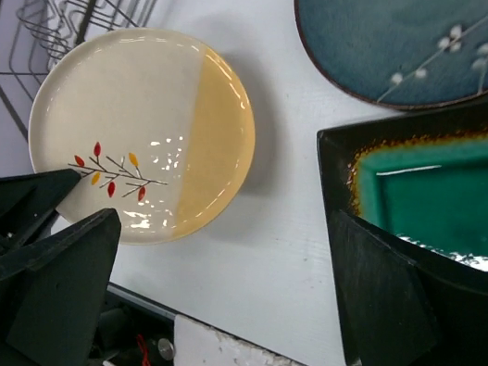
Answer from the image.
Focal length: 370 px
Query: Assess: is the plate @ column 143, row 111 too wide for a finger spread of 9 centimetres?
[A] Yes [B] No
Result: A
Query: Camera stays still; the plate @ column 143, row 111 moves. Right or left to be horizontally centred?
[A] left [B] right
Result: B
